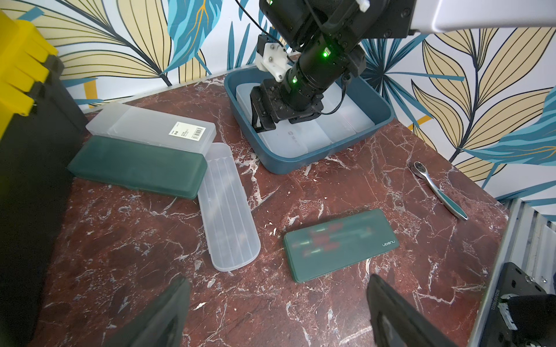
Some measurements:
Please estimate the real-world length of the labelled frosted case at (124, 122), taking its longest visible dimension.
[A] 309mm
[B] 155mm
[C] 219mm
C
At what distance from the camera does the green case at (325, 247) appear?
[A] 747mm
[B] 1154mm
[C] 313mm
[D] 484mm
C
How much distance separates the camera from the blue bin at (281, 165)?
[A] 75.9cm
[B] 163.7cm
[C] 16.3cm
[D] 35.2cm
D
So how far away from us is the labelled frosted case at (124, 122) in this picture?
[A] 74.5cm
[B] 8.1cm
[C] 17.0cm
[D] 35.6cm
D
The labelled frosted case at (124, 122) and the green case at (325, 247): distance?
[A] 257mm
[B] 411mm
B
